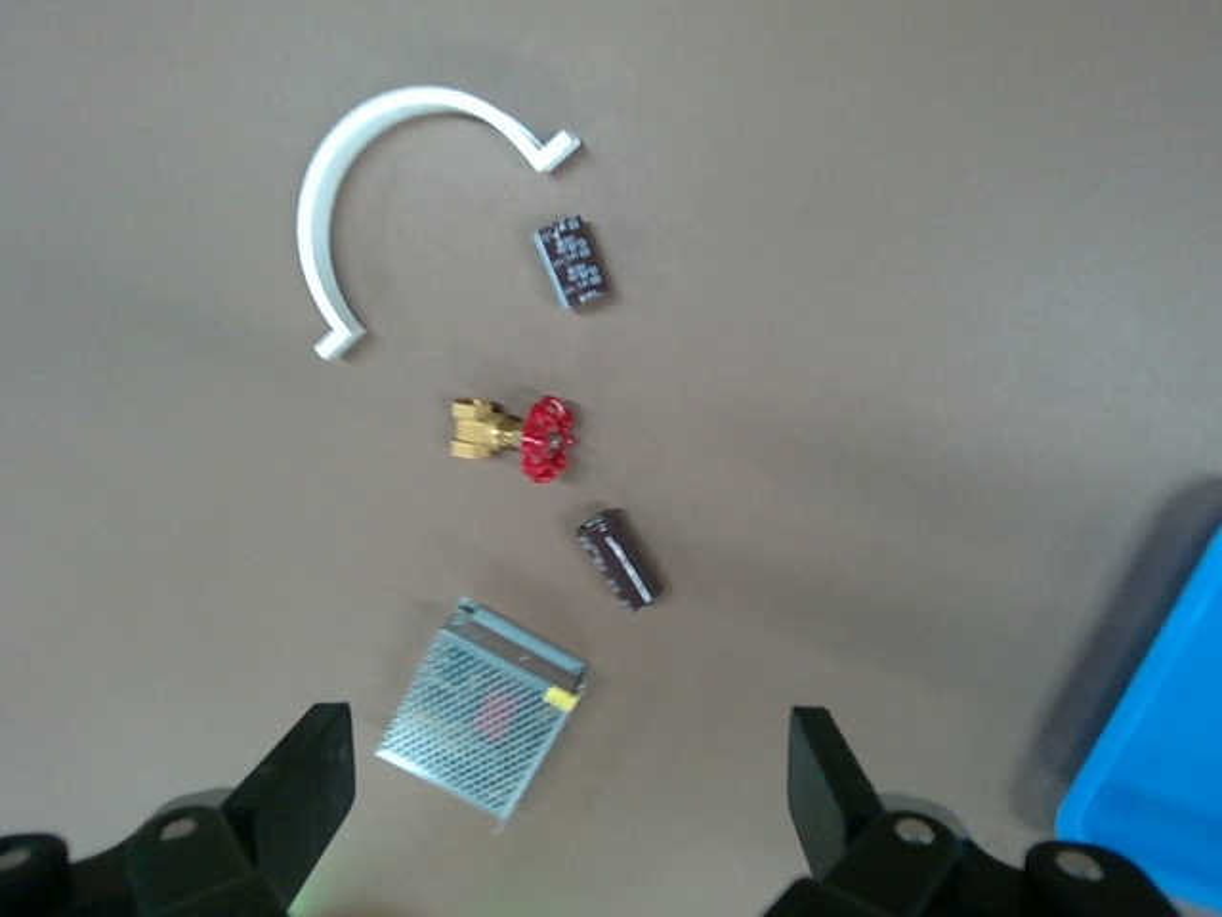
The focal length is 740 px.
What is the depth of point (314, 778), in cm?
13.2
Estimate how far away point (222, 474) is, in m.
0.501
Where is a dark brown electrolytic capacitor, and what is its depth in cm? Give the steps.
Position in the image: (608, 539)
Edges: (595, 514), (643, 605)
Span in the image = sqrt((643 - 595)^2 + (605 - 514)^2) = 103 px
Real span ≈ 6.5 cm
Distance from the camera = focal length * real span / span in the image = 740 * 6.5 / 103 = 46.7 cm
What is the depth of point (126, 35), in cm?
43.7
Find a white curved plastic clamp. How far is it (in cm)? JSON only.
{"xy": [396, 106], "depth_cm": 41.4}
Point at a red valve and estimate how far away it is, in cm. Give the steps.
Position in the image: (548, 421)
Edges: (533, 480), (561, 401)
Span in the image = sqrt((561 - 533)^2 + (480 - 401)^2) = 84 px
Real span ≈ 5.0 cm
Distance from the camera = focal length * real span / span in the image = 740 * 5.0 / 84 = 44.0 cm
